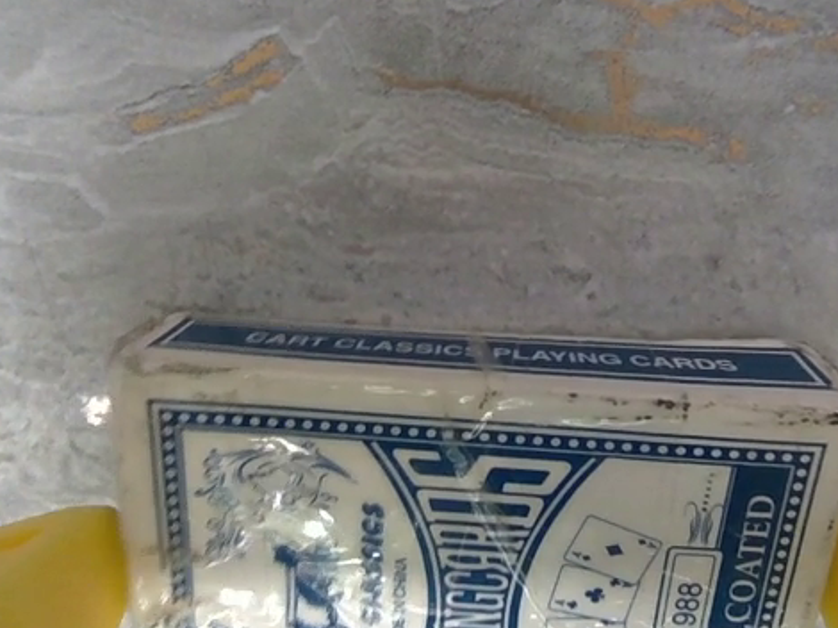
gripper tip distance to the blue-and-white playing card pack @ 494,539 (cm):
0.7
